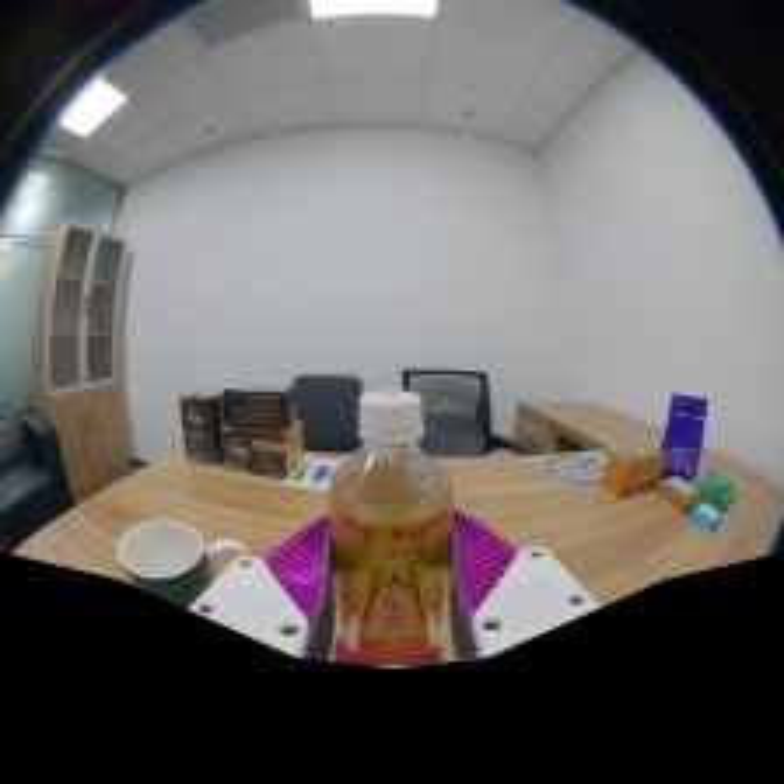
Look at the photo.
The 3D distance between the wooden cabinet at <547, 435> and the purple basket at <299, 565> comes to 47.9 in.
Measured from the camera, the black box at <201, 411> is 21.0 in away.
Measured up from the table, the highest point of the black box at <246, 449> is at 3.5 in.
